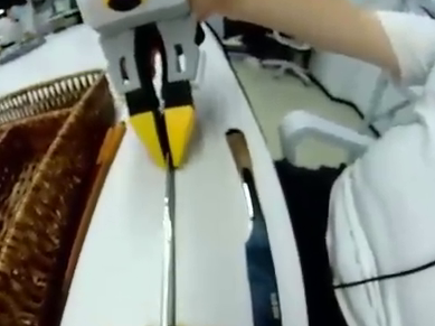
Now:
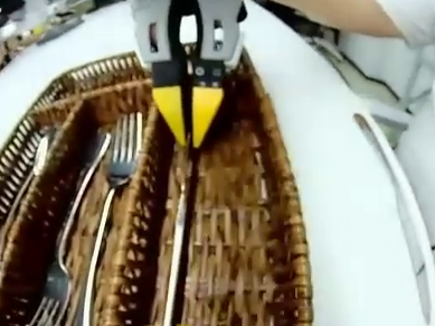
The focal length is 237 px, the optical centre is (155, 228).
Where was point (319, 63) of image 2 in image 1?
[223, 78]
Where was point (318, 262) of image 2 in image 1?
[87, 307]
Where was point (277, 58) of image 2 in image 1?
hidden
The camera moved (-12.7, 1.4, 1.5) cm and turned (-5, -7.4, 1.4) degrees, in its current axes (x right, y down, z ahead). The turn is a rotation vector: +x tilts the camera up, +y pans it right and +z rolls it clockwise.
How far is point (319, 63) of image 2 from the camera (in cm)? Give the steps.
In image 1: (223, 78)
Lens distortion: too large to triangulate
Estimated depth: about 23.1 cm
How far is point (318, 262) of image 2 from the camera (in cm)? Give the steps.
In image 1: (87, 307)
Lens distortion: too large to triangulate
Estimated depth: about 12.5 cm
